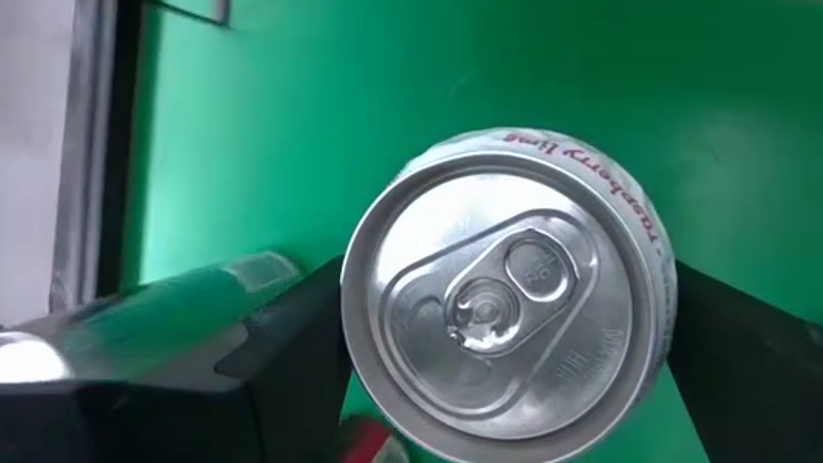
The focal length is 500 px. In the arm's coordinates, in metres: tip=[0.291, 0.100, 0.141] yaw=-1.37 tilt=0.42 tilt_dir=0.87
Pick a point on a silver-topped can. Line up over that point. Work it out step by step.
Silver-topped can: pixel (503, 281)
Going straight down, the gripper lands at: (508, 279)
Gap right in the picture ≈ 0.005 m
Gap up in the picture ≈ 0.005 m
Picture right, in the arm's axes = (cos(yaw), sin(yaw)) = (cos(-1.37), sin(-1.37)) = (0.199, -0.980)
Picture up, in the arm's axes = (-sin(yaw), cos(yaw)) = (0.980, 0.199)
Move = gap right * picture right + gap up * picture up = 0.005 * (0.199, -0.980) + 0.005 * (0.980, 0.199) = (0.006, -0.004) m
Target = tip + move = (0.291, 0.100) + (0.006, -0.004) = (0.297, 0.096) m
Distance to move = sqrt(0.006^2 + (-0.004)^2) = 0.007 m
Lined up already (within 0.02 m)? 0.007 < 0.02, so yes
